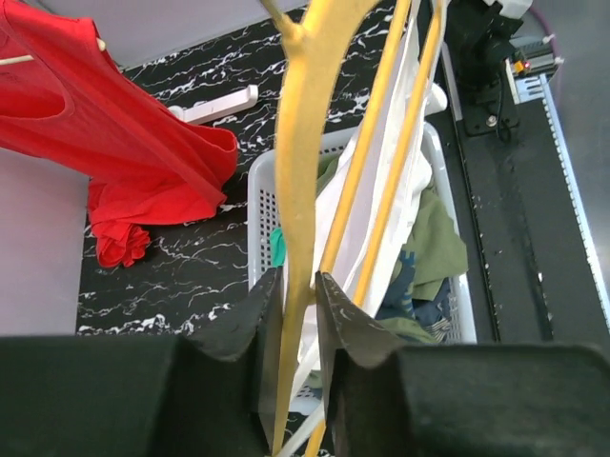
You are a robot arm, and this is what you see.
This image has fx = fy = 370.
Please estimate how far pixel [572, 371] lies from pixel [165, 372]. Answer in cm. No need to be exact.
=> 4
Depth reading at pixel [502, 56]? Answer in cm. No need to be exact.
=> 46
From where this photo was taken, how far away is pixel [236, 325]? Answer in cm. No need to be exact.
=> 9
Figure out whether pixel [254, 382] or pixel [165, 372] is nearer the camera.
=> pixel [165, 372]
Could you estimate how far pixel [572, 371] is from the camera? Answer in cm. No need to be exact.
=> 3
